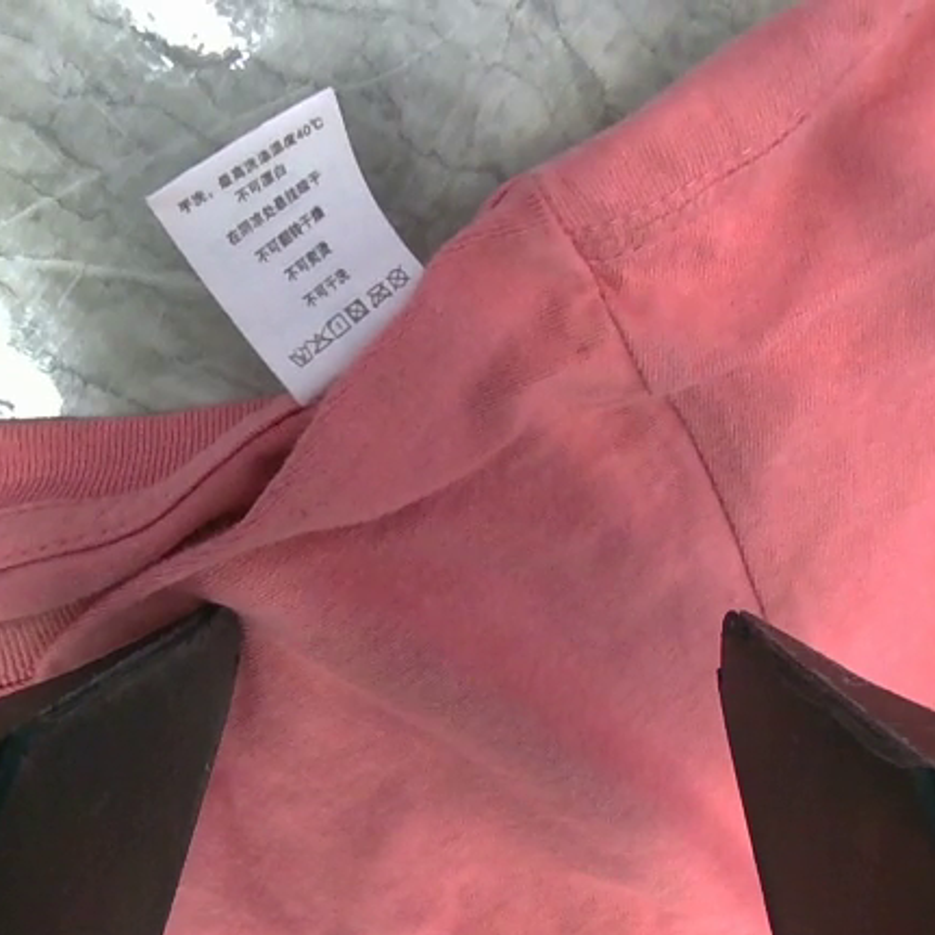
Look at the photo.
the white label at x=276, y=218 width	0.03 meters
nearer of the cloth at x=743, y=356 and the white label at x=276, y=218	the white label
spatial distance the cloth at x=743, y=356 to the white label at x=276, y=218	0.08 meters
